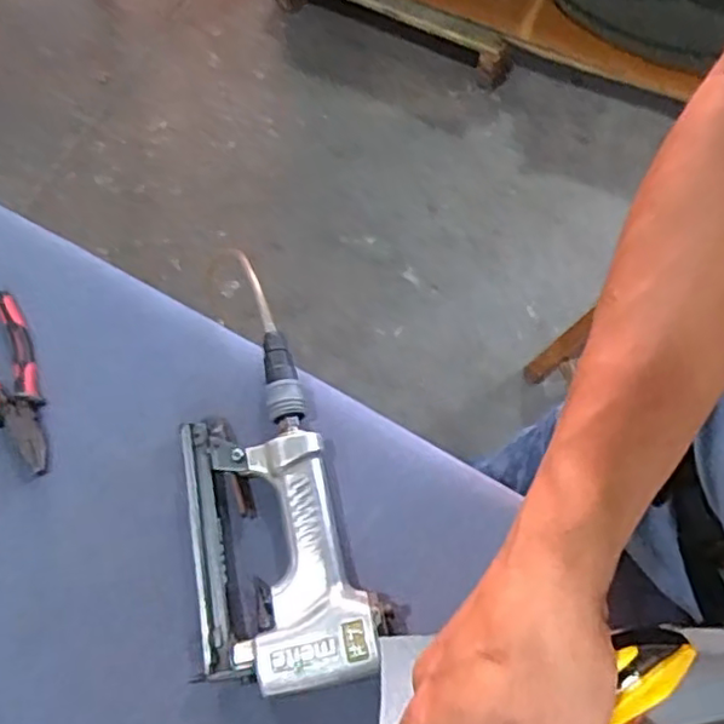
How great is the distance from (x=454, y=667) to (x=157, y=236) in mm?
1324

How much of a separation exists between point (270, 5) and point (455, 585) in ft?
5.161

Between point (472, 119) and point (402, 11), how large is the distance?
0.272 meters

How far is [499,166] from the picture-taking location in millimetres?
1563

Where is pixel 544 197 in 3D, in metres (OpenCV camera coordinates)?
(0.378, -0.340, 1.522)

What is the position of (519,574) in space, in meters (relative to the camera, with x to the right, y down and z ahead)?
(0.058, 0.078, 0.271)

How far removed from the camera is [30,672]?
488mm

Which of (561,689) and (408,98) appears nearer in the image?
(561,689)

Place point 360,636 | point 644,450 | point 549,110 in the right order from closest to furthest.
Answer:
1. point 644,450
2. point 360,636
3. point 549,110

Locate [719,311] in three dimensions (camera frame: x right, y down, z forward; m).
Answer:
(0.140, -0.020, 0.286)

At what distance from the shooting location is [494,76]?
1.549 metres

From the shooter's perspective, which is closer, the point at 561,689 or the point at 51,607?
the point at 561,689

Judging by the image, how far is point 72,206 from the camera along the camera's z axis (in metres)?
1.484

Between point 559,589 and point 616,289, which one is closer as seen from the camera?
point 559,589

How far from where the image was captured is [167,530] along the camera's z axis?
0.530m

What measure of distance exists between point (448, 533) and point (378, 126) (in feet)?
4.098

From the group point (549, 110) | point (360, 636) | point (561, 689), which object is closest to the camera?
point (561, 689)

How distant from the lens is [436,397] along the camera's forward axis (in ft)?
4.468

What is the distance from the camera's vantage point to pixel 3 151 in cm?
156.4

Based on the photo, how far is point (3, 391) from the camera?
56.5 centimetres

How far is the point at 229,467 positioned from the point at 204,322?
131mm

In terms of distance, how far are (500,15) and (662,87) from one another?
35.3cm

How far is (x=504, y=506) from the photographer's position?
53.8cm
